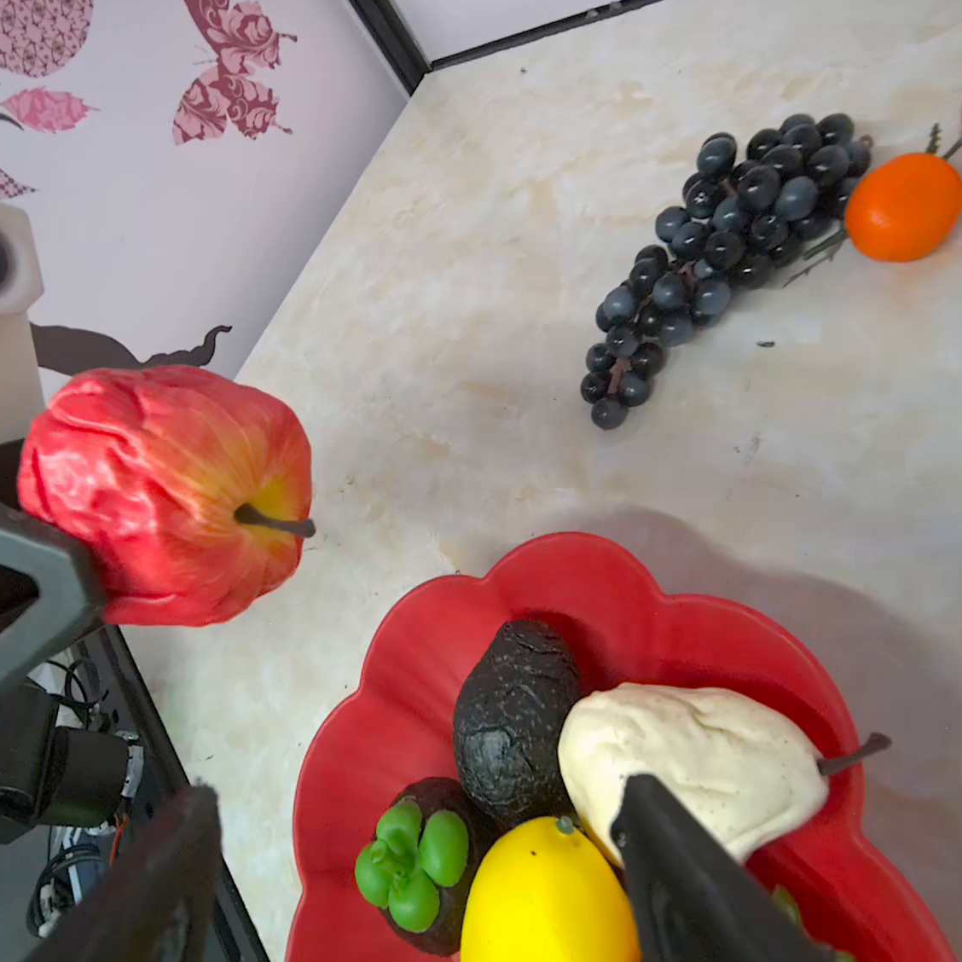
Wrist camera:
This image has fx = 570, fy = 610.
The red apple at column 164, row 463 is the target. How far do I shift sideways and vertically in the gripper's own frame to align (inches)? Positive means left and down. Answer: [2.3, -1.4]
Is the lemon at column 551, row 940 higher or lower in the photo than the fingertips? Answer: lower
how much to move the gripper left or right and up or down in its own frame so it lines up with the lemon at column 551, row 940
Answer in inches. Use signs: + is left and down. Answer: [-1.7, 4.6]
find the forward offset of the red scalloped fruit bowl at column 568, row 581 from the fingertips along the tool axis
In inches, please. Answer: 6.4
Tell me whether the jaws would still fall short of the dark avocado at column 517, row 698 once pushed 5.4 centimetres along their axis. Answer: yes
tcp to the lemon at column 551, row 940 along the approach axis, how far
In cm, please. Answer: 4.3
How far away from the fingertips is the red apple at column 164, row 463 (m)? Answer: 0.086
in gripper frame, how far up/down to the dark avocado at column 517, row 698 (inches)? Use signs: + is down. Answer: 3.8
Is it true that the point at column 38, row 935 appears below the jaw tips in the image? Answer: yes
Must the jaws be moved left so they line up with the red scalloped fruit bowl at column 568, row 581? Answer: no
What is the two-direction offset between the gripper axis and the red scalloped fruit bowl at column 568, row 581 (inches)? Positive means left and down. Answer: [-2.7, 2.7]
